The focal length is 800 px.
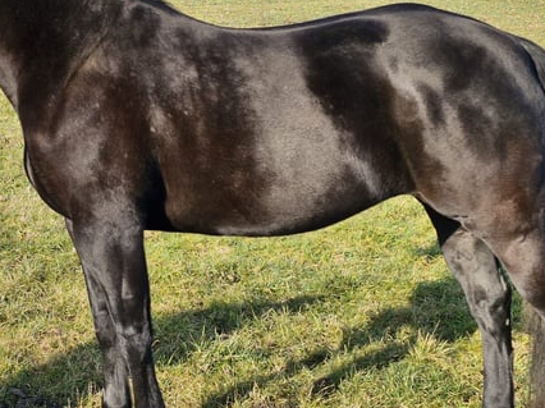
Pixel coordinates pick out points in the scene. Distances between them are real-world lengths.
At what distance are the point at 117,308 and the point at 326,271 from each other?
2.83m

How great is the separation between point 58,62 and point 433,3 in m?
30.3

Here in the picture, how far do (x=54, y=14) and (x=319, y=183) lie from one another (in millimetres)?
1343

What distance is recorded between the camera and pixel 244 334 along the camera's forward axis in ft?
16.1

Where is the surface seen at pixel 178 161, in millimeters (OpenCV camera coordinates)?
(-393, -176, 3343)

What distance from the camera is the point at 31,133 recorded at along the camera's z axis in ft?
11.0

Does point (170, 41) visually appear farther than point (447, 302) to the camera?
No

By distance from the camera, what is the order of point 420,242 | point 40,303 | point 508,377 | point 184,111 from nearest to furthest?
point 184,111, point 508,377, point 40,303, point 420,242

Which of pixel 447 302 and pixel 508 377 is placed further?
pixel 447 302

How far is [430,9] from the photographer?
356 centimetres

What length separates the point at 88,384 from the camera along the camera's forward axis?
14.0 feet

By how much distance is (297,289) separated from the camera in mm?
5732

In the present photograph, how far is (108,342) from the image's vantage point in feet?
12.3

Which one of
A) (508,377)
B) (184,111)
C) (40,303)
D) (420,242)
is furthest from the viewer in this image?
(420,242)

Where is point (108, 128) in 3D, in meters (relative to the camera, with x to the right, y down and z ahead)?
(-0.68, -0.31, 3.27)

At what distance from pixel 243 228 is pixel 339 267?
2.77 m

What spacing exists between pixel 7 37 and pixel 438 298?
3.43 meters

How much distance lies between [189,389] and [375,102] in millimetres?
1863

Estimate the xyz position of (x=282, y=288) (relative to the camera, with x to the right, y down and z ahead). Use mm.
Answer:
(62, 588, 5722)

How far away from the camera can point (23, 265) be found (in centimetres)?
598

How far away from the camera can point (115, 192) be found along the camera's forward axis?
130 inches

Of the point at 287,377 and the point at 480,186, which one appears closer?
the point at 480,186

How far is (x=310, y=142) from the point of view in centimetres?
330
